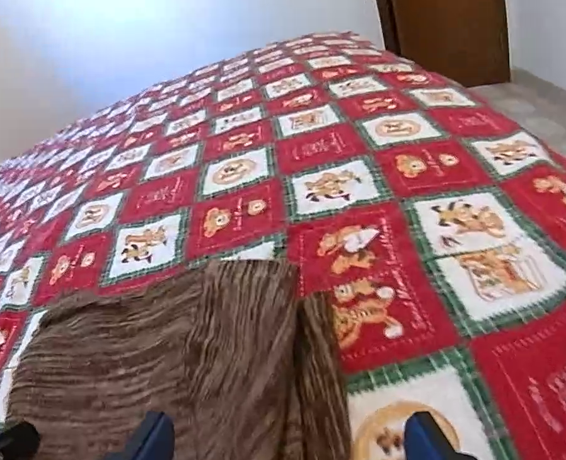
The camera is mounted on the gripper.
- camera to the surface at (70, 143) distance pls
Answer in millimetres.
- 942mm
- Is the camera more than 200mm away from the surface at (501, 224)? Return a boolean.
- True
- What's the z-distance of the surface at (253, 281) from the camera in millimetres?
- 223mm
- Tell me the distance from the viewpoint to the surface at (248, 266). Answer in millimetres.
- 234mm
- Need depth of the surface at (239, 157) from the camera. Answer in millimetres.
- 460mm
